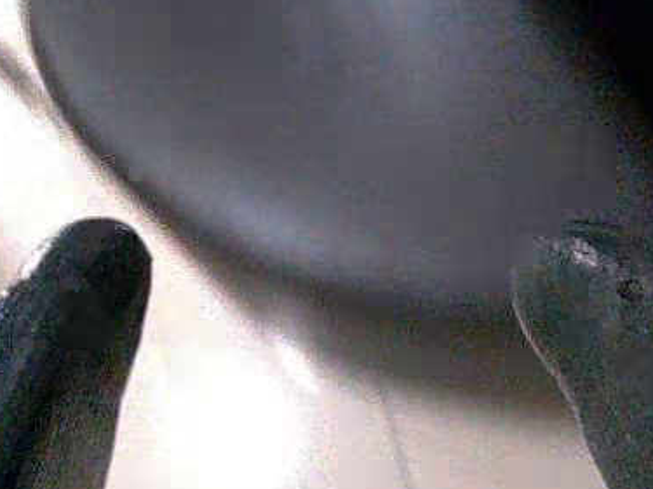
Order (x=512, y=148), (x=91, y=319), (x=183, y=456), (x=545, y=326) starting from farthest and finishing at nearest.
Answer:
(x=183, y=456)
(x=512, y=148)
(x=545, y=326)
(x=91, y=319)

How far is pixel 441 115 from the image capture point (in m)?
0.360

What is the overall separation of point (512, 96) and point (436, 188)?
0.209 feet

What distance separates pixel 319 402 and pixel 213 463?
10.8 centimetres

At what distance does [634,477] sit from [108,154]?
34.6cm

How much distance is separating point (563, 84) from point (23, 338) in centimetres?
33.6

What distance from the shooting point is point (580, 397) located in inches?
3.79

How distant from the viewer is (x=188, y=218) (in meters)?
0.361

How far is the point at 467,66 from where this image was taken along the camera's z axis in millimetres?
369

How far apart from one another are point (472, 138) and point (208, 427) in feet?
1.328

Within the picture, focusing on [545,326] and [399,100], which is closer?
[545,326]

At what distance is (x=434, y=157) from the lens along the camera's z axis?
1.155 ft

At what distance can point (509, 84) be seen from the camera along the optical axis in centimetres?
36.1

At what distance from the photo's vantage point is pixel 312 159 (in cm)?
36.2

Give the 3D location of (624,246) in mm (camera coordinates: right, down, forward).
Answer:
(36, 0, 89)

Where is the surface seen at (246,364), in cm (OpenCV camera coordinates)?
(-7.5, 11.0, 66.0)

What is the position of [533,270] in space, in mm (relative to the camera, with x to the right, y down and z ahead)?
(30, 4, 106)

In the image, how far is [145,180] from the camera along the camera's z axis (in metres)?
0.372

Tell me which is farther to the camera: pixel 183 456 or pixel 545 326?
pixel 183 456

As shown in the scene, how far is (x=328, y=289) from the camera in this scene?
1.112 feet

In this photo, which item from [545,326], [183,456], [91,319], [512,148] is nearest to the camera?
[91,319]

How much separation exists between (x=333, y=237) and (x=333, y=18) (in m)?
0.134

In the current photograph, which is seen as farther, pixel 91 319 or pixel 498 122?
pixel 498 122
